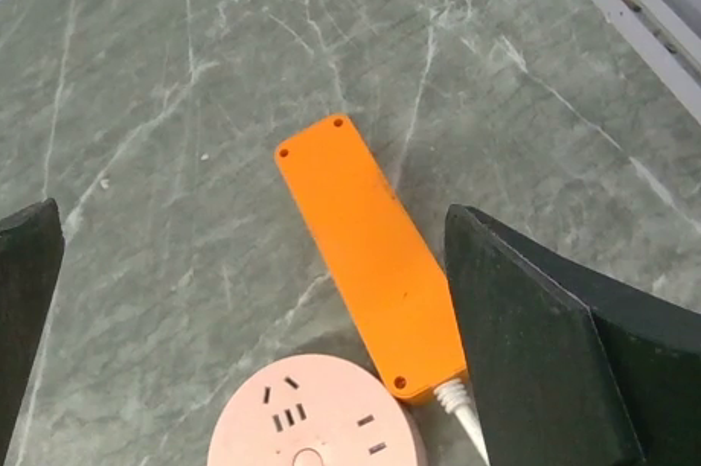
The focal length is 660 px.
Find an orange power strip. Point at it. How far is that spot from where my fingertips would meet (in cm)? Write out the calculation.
Where the fingertips would meet: pixel (252, 220), depth ~ 14.9 cm
Orange power strip: pixel (386, 270), depth ~ 33.1 cm
Forward = object depth - fingertip depth = 33.1 - 14.9 = 18.2 cm
Right of the fingertips ~ 6.0 cm
Down from the fingertips ~ 4.8 cm
Distance = sqrt(forward**2 + right**2 + down**2) = sqrt(18.2**2 + 6.0**2 + 4.8**2) = 19.8 cm
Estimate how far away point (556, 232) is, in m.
0.34
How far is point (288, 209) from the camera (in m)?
0.40
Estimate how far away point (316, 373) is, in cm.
31.9
